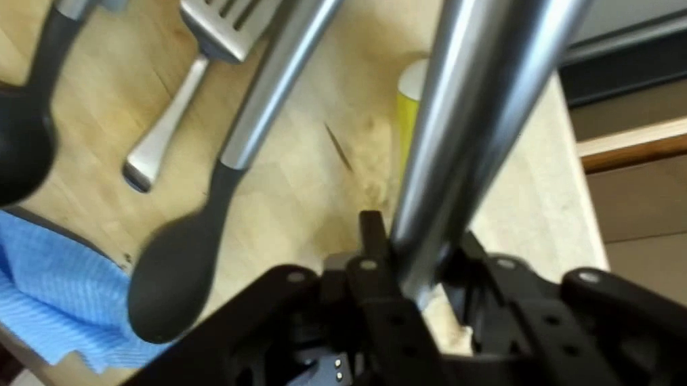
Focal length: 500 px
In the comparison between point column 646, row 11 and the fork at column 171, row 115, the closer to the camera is the fork at column 171, row 115.
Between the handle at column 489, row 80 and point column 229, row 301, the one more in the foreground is the handle at column 489, row 80.
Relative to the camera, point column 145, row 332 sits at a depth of 37.8 centimeters.
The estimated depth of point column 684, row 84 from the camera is 34.7 centimeters.
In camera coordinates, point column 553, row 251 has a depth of 28.8 centimeters.
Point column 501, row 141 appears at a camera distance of 9.9 centimeters.
